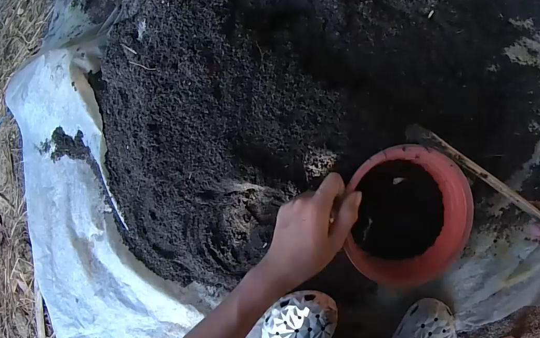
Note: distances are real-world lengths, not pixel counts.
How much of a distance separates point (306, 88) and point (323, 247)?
0.656ft

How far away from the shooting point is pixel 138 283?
55.9 centimetres

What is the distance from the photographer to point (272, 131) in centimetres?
43.0

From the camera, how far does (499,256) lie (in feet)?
1.47

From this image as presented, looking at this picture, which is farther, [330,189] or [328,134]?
[328,134]

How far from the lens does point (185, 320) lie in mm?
536

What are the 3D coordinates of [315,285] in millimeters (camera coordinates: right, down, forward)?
(73, 196, 515)

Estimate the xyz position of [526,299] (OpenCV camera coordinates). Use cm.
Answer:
(47.9, 23.9, 42.7)

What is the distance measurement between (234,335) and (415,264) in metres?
0.26

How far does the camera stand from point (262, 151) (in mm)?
446

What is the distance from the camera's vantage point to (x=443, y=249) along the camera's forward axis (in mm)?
368

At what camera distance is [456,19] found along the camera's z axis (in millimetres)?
411

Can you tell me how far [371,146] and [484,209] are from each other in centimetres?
24.5

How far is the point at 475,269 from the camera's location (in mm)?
455

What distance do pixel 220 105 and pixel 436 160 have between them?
28.0cm

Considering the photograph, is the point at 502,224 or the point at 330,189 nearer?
the point at 330,189

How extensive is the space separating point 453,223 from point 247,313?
28.9 centimetres

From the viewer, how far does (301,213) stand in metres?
0.34

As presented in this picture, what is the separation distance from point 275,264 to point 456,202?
0.25 m

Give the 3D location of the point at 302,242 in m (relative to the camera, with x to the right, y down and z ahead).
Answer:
(0.033, 0.076, 0.328)
